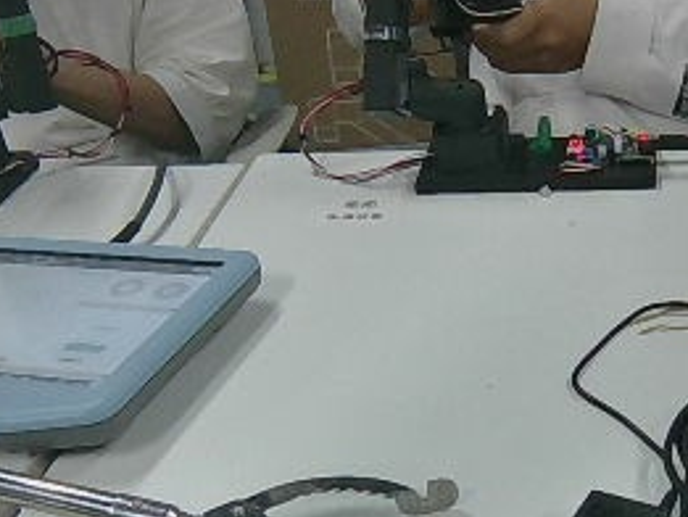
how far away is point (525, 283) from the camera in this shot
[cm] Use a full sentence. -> The camera sees point (525, 283) at a depth of 86.7 cm.
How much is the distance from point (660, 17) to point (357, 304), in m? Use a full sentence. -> Going straight from point (660, 17) to point (357, 304) covers 0.477 m.
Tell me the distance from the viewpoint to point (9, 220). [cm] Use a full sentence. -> From the lens, point (9, 220) is about 107.1 cm away.
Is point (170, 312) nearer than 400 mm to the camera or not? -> no
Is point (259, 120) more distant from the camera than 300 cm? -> no
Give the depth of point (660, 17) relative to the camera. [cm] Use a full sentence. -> From where the picture was taken, point (660, 17) is about 115.3 cm away.
